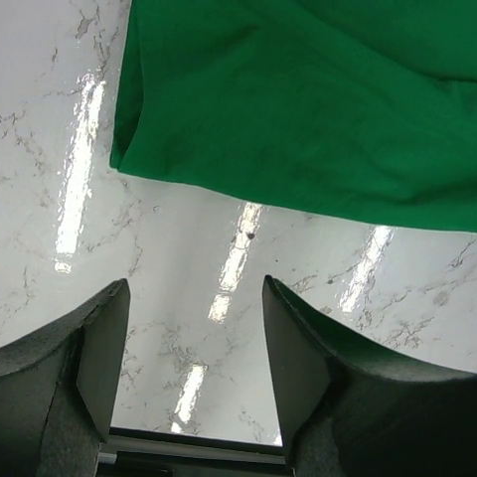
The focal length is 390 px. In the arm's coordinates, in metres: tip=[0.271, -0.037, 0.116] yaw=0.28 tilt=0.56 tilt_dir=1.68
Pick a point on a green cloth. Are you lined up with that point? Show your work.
Green cloth: pixel (362, 109)
Going straight down, the gripper lands at: (178, 215)
Gap right in the image ≈ 0.110 m
Gap up in the image ≈ 0.064 m
Image right, in the arm's axes = (cos(yaw), sin(yaw)) = (cos(0.28), sin(0.28)) = (0.961, 0.276)
Image up, in the arm's axes = (-sin(yaw), cos(yaw)) = (-0.276, 0.961)
Move = gap right × image right + gap up × image up = 0.110 × (0.961, 0.276) + 0.064 × (-0.276, 0.961) = (0.088, 0.092) m
New position = tip + move = (0.271, -0.037) + (0.088, 0.092) = (0.359, 0.055) m
Length of the move = √(0.088² + 0.092²) = 0.127 m
Lined up (within 0.02 m)? 0.127 ≥ 0.02, so no
